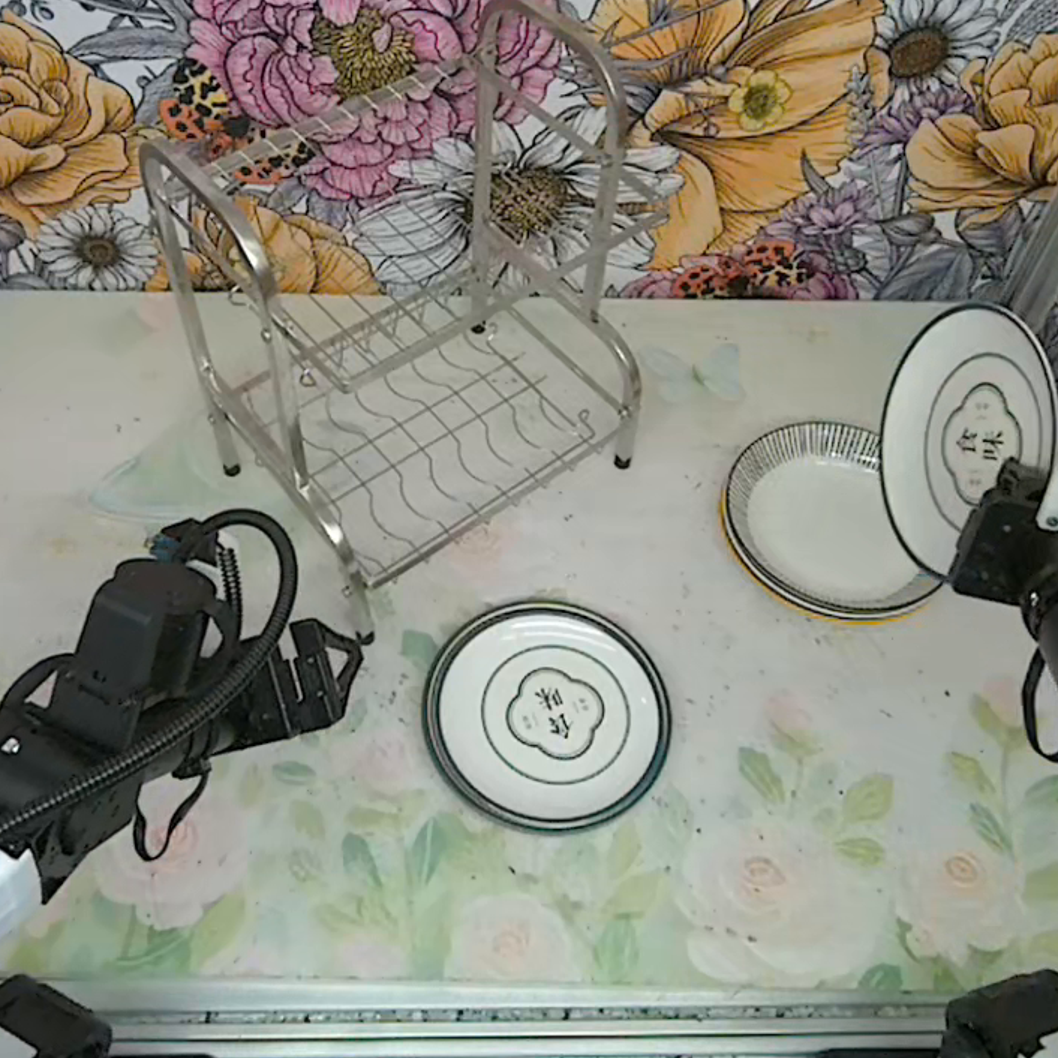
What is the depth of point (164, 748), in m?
0.546
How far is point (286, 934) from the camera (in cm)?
83.2
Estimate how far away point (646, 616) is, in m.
1.001
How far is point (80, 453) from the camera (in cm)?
112.4
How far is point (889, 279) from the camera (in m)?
1.268
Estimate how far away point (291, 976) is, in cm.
81.4
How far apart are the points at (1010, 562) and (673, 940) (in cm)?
39.8
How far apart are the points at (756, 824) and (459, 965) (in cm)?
25.4
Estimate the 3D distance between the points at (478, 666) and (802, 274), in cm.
61.3
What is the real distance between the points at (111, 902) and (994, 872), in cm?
66.4
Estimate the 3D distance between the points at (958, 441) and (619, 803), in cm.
35.9
